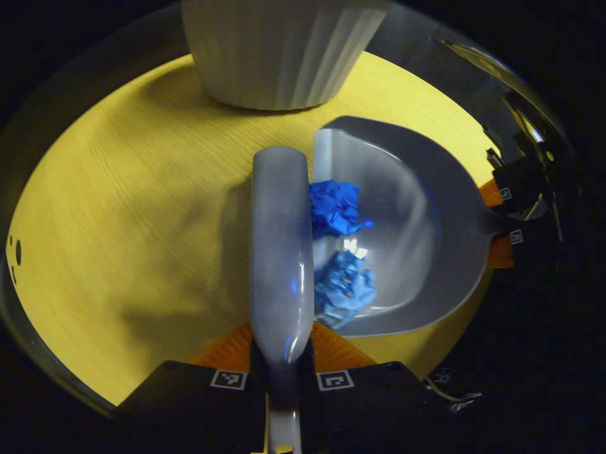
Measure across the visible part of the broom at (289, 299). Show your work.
Physical size ≈ 3.3 cm
Edge pixels: (250, 301), (312, 299)
Apparent size = sqrt((312 - 250)^2 + (301 - 299)^2) = 62 px
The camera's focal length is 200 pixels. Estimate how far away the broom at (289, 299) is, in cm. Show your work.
Distance from the camera = focal length * physical size / apparent size = 200 * 3.3 / 62 = 10.6 cm
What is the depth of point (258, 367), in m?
0.078
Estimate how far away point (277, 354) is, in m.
0.088
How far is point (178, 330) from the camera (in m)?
0.135
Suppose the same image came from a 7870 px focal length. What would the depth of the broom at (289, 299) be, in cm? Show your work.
Distance from the camera = focal length * physical size / apparent size = 7870 * 3.3 / 62 = 418.9 cm
